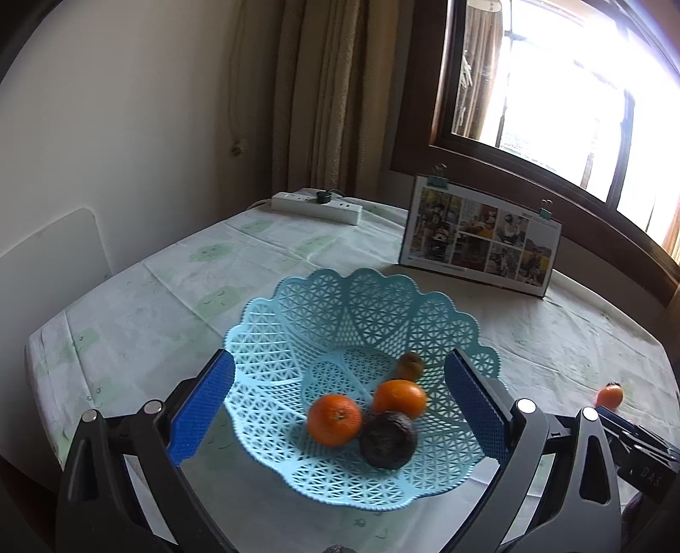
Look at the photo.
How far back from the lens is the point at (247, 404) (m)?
0.157 m from the camera.
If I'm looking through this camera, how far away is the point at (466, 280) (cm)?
The depth is 38.9 cm.
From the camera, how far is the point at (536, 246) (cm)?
Depth: 35.2 cm.
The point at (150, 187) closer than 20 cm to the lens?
No
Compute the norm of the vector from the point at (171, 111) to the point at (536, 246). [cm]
Estimated: 86.4 cm.
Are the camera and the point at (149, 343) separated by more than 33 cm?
No
